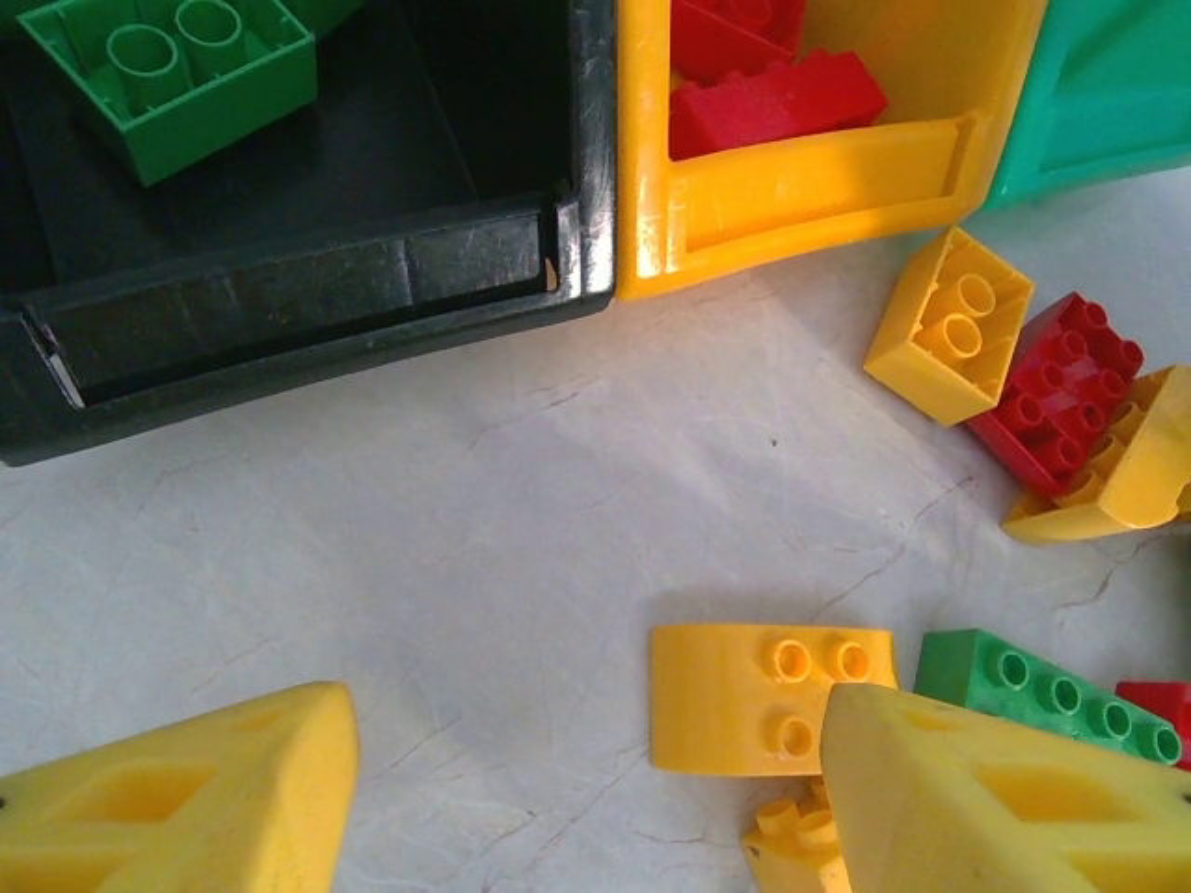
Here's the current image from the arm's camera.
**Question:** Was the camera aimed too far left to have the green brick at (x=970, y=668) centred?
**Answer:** yes

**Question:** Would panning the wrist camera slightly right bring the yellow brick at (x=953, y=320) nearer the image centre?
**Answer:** yes

